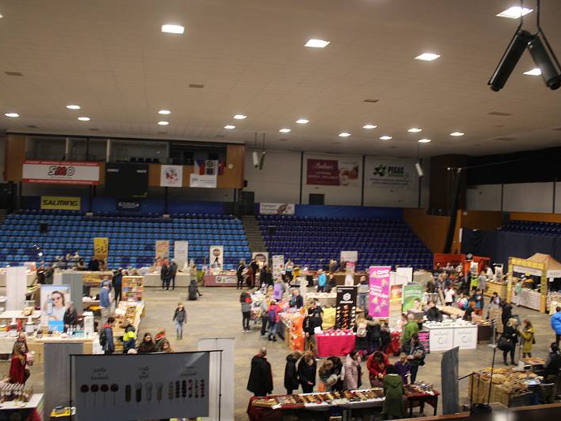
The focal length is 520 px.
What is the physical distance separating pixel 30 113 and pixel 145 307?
8.15m

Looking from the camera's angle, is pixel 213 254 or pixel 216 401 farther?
pixel 213 254

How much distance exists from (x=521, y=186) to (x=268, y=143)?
45.0 feet

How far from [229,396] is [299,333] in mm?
5194

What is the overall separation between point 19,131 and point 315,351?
61.9 ft

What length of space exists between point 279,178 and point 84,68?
65.9ft

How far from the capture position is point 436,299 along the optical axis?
1709 cm

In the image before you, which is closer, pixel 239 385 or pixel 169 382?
pixel 169 382

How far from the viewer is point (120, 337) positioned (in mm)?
11823

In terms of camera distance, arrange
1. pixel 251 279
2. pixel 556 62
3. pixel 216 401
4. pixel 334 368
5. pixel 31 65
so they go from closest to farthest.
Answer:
1. pixel 556 62
2. pixel 216 401
3. pixel 334 368
4. pixel 31 65
5. pixel 251 279

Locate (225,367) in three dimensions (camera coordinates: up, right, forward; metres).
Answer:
(-2.25, -0.78, 7.37)

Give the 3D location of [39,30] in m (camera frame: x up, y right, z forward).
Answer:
(2.95, -3.95, 8.45)

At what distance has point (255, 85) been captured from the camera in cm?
1217

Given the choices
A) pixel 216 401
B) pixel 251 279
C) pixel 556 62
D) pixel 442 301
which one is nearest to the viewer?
pixel 556 62

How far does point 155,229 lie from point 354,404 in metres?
19.0

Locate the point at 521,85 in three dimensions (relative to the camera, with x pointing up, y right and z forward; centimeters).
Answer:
(268, 516, 1107)

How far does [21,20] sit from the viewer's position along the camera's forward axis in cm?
798

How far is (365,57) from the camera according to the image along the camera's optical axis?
9440mm

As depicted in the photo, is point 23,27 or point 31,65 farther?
point 31,65

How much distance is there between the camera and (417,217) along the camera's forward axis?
30.2 m

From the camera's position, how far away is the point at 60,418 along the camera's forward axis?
7.41m

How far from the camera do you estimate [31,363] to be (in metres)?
10.8

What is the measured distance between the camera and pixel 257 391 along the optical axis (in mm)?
8539
